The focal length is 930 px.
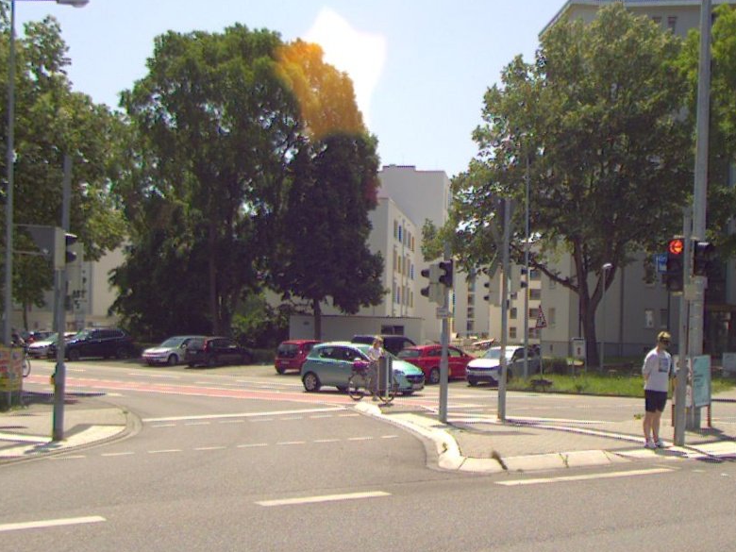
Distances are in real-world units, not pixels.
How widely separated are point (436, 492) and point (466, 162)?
40.9 meters

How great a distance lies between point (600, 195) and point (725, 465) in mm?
33074

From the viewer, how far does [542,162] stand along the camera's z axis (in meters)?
44.3

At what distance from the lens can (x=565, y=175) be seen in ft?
141

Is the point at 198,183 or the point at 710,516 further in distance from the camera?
the point at 198,183

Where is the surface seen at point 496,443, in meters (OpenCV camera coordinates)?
(1.70, 2.13, 12.13)

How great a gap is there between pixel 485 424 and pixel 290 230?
46755mm

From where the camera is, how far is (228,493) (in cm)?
881

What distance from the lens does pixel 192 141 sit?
62780 mm

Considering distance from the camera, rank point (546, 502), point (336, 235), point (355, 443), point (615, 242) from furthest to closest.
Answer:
point (336, 235) → point (615, 242) → point (355, 443) → point (546, 502)

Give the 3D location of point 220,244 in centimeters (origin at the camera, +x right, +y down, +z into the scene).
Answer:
(-1023, -202, 6490)

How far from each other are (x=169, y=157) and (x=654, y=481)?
56.7 meters

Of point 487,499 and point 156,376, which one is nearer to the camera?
point 487,499

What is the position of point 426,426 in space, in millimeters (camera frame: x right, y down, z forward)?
(994, 2444, 15448)

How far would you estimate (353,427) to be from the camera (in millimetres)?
15738

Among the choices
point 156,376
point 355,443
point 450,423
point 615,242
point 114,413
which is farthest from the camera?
point 615,242

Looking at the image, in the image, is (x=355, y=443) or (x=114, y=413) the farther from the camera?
(x=114, y=413)

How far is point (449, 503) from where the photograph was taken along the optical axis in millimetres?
8466

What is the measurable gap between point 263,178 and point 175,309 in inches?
438

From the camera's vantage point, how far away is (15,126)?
938 inches

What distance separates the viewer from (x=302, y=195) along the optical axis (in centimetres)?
6148

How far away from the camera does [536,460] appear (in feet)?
38.3

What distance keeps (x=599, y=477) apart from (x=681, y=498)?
137cm
